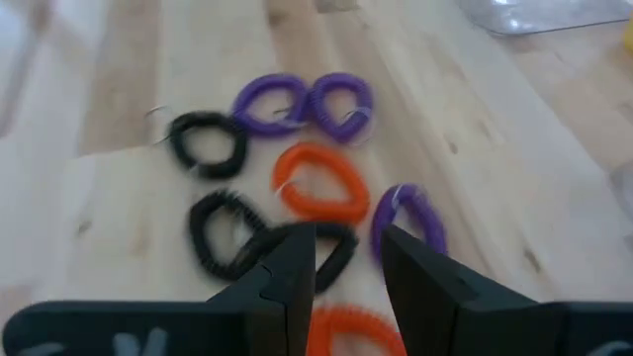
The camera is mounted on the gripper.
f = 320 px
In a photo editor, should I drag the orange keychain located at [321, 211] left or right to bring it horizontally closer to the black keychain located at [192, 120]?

Left.

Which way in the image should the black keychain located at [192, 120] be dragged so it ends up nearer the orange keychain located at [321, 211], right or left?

Right.

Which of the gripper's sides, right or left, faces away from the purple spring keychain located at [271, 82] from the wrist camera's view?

Right.

